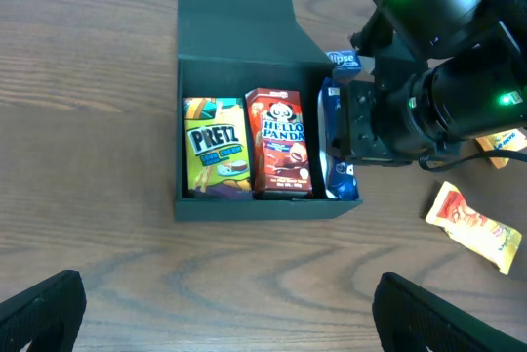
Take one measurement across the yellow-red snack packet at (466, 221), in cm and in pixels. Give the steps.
True size ≈ 12.2 cm
Opposite edges: (435, 200), (515, 254)
Size in the image = √((515 − 435)² + (254 − 200)²) = 97 px
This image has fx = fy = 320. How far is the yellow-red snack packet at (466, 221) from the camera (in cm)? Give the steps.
Depth = focal length × true size / size in the image = 320 × 12.2 / 97 = 40.2 cm
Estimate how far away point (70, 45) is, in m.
0.455
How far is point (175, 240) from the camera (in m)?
0.375
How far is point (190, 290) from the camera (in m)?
0.357
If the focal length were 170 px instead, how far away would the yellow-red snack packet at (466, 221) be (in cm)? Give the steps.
Depth = focal length × true size / size in the image = 170 × 12.2 / 97 = 21.4 cm
